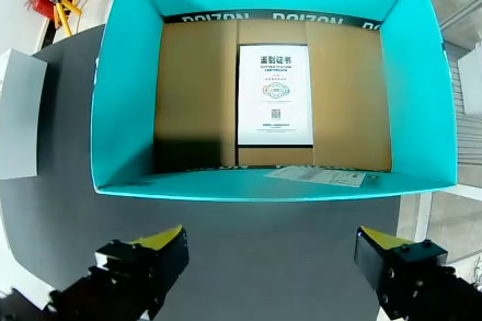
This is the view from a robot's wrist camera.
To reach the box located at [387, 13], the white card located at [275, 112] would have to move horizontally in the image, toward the right.
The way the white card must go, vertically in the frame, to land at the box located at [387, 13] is up.
